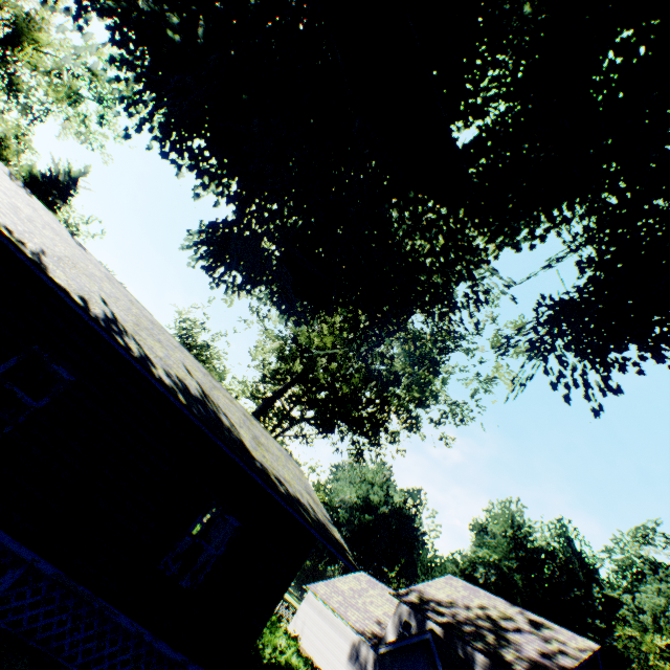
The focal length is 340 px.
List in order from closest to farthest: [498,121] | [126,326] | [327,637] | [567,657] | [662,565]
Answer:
[126,326] → [498,121] → [567,657] → [327,637] → [662,565]

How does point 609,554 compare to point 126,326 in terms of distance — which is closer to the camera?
point 126,326

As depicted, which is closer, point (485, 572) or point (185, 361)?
point (185, 361)

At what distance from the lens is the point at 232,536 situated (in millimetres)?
8047

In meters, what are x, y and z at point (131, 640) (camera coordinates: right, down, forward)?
(-4.11, 6.16, 6.76)

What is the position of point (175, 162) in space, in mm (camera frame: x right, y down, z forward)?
(-3947, -4257, 8281)

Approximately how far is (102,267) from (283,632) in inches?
620

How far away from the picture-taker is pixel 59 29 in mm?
9547

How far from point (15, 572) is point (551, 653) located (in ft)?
91.3

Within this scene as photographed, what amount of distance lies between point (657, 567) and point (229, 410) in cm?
6965

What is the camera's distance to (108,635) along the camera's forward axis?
21.6 feet

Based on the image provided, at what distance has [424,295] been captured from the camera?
46.4 feet

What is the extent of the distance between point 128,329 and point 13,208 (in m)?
3.64

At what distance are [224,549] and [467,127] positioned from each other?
13.8 meters

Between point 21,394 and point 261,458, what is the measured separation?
5198mm

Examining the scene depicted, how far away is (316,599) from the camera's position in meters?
31.1

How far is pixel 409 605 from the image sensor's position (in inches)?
978

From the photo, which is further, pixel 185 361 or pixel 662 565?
pixel 662 565

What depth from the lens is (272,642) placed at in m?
12.9

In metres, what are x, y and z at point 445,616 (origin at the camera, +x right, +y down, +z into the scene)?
(7.80, 19.85, 23.66)

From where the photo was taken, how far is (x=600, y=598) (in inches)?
2008

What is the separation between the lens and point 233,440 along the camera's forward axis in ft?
25.8

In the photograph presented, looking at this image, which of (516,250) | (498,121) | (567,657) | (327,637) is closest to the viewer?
(498,121)
